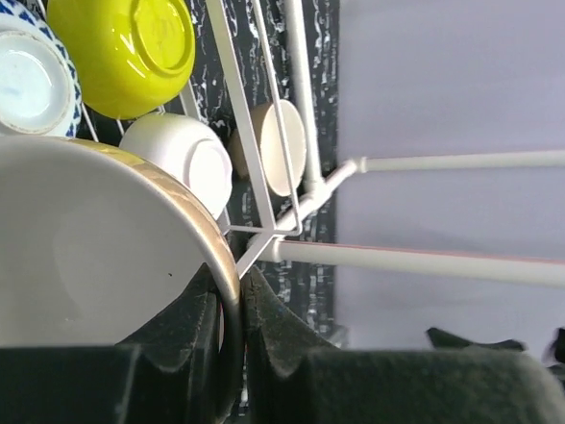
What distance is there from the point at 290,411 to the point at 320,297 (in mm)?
793

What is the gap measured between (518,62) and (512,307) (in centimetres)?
42.4

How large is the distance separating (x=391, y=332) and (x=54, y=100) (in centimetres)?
81.3

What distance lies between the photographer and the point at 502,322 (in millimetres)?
784

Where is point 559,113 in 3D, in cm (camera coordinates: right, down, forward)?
(45.3, -16.1, 73.3)

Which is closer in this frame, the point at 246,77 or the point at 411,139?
the point at 246,77

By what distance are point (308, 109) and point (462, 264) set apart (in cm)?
33.5

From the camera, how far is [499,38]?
2.523 ft

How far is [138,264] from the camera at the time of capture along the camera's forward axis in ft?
0.490

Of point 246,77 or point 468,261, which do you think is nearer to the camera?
point 468,261

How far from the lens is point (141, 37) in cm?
25.8

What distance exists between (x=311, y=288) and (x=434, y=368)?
752mm

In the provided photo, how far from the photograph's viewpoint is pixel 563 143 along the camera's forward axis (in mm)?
730

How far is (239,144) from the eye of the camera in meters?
0.493

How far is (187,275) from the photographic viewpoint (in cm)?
14.2

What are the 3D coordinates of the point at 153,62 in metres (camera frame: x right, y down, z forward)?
(-0.086, -0.099, 0.268)

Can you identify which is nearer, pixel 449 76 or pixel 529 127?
pixel 529 127

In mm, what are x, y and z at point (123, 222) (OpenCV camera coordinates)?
(-57, 4, 143)

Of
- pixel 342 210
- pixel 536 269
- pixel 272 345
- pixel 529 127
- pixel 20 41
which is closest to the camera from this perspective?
pixel 272 345

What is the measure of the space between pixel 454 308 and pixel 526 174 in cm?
27.0

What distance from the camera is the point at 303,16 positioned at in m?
0.622

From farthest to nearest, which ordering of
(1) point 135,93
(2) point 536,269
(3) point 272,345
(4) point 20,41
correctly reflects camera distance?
1. (2) point 536,269
2. (1) point 135,93
3. (4) point 20,41
4. (3) point 272,345

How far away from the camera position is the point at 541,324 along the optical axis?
75.7 centimetres
